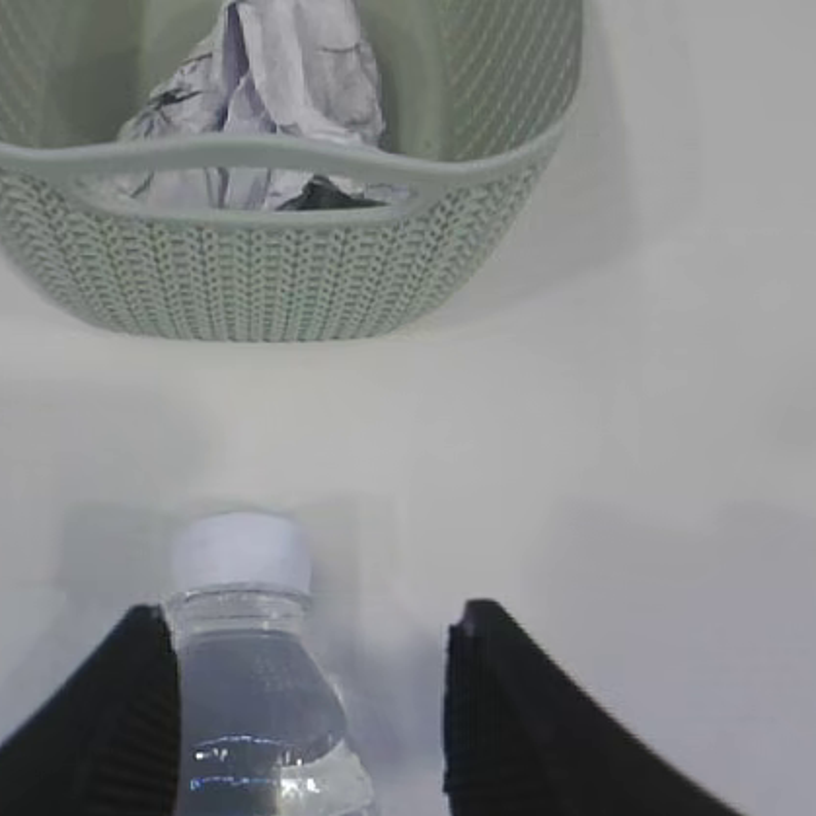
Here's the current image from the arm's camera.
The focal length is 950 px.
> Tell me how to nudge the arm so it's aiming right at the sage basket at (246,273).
left by 1.2cm, then up by 1.4cm
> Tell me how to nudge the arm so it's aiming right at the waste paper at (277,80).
left by 0.5cm, then up by 5.3cm
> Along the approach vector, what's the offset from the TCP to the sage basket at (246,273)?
approx. 12.0cm
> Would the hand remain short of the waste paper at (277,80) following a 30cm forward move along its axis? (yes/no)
no
